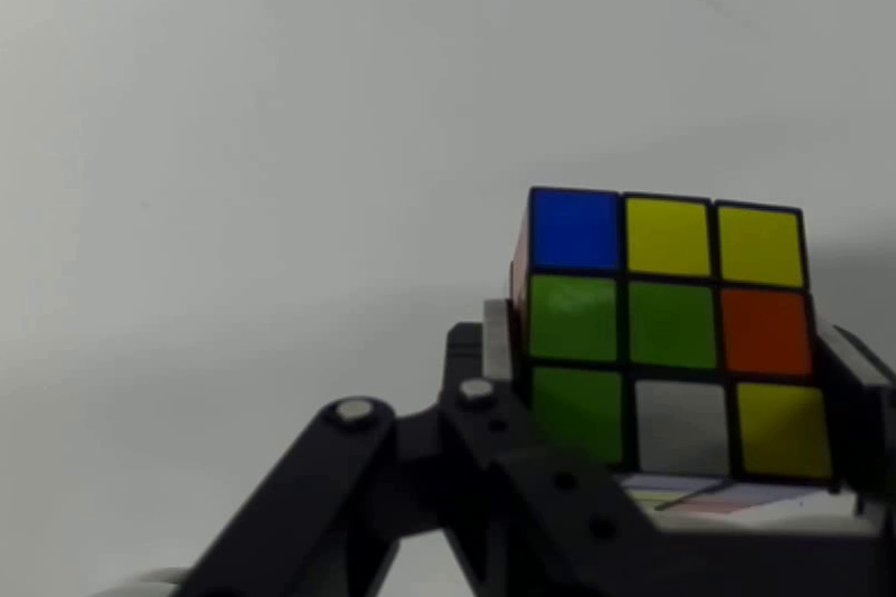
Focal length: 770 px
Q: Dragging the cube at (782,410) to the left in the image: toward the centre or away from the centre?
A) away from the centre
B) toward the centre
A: B)
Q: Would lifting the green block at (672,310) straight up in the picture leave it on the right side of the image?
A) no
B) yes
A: B)
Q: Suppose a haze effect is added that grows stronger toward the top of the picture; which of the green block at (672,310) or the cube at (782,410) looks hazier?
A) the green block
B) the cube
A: A)
